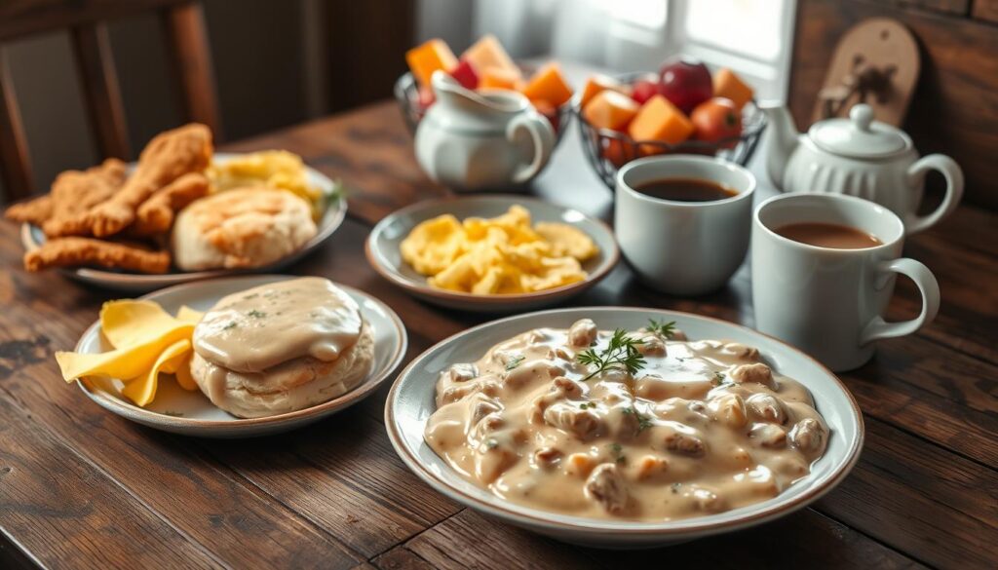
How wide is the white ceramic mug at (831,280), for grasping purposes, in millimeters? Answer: That'd be about 111mm.
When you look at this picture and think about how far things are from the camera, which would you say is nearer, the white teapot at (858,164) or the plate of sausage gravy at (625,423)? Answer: That's the plate of sausage gravy.
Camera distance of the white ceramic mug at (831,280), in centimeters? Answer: 105.9cm from the camera.
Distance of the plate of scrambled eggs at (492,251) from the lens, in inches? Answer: That's 45.9in.
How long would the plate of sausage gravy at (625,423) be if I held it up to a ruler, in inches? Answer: close to 11.2in
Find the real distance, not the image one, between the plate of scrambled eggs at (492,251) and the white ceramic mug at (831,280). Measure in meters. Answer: 0.251m
